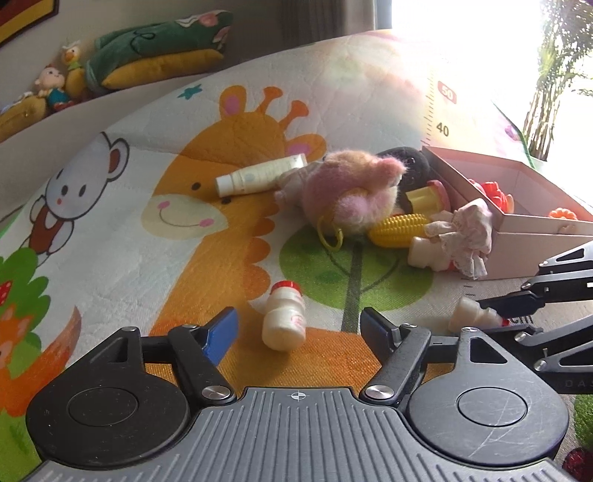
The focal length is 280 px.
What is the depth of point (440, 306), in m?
0.193
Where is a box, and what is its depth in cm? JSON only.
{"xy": [526, 238], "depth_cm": 18.6}
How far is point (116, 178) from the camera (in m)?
0.359
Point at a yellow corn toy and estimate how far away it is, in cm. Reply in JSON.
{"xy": [396, 231], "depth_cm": 24.1}
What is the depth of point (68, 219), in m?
0.330
